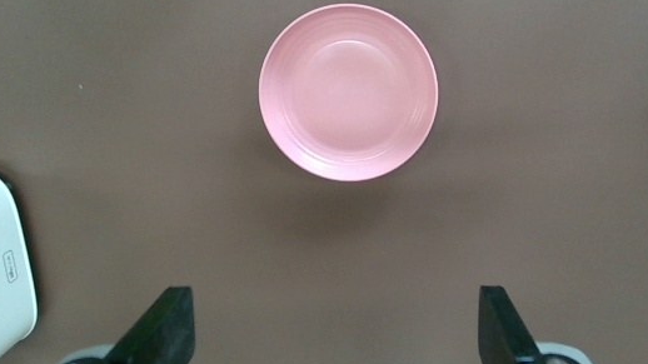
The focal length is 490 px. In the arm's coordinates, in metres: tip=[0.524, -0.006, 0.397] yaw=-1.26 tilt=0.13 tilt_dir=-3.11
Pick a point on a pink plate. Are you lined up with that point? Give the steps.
Pink plate: at (348, 93)
Going straight down, the gripper lands at: (371, 94)
Error right in the image ~ -0.027 m
Error up in the image ~ 0.001 m
Image right, in the arm's axes = (cos(yaw), sin(yaw)) = (cos(-1.26), sin(-1.26)) = (0.306, -0.952)
Image up, in the arm's axes = (-sin(yaw), cos(yaw)) = (0.952, 0.306)
Move = error right * image right + error up * image up = -0.027 * (0.306, -0.952) + 0.001 * (0.952, 0.306) = (-0.007, 0.026) m
Goal = tip + move = (0.524, -0.006) + (-0.007, 0.026) = (0.517, 0.020) m
Length of the move = sqrt((-0.007)**2 + 0.026**2) = 0.027 m
Lined up (within 0.02 m)? 0.027 >= 0.02, so no
